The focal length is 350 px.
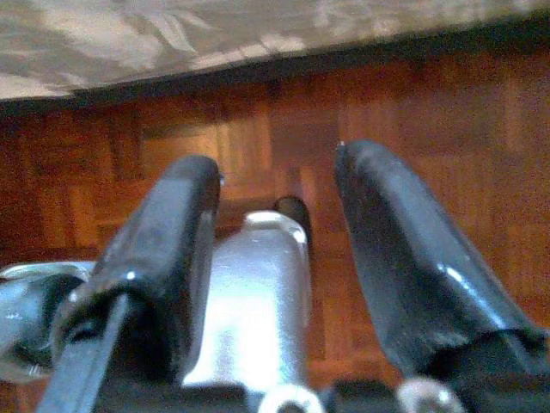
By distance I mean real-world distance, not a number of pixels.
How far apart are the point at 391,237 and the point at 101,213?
0.75 meters

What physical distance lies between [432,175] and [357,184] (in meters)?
0.61

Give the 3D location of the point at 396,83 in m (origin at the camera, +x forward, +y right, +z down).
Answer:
(0.610, 0.223, -0.214)

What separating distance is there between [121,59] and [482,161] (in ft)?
1.97

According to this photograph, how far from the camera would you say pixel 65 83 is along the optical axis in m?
0.47

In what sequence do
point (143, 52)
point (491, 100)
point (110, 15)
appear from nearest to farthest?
1. point (110, 15)
2. point (143, 52)
3. point (491, 100)

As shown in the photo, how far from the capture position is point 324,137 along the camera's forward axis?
25.15 inches

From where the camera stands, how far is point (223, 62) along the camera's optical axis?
17.19 inches

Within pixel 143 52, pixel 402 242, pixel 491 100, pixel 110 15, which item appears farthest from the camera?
pixel 491 100

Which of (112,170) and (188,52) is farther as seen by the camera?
(112,170)

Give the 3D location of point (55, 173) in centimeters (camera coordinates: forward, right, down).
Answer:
(72.1, -45.5, -6.4)

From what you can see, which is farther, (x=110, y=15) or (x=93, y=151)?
(x=93, y=151)

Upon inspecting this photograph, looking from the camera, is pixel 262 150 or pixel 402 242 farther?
pixel 262 150

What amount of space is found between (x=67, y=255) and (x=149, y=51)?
537mm

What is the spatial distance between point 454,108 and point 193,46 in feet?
1.53

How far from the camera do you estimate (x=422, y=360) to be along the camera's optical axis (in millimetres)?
63

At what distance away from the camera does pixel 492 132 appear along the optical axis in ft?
1.98

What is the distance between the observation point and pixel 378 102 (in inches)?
24.40

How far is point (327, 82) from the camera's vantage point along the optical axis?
62.4cm

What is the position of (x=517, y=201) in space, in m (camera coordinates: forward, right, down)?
(0.611, 0.443, -0.004)

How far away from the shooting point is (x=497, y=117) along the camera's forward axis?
598 mm

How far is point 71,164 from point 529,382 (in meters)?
0.81

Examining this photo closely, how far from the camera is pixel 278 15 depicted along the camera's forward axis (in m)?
0.34
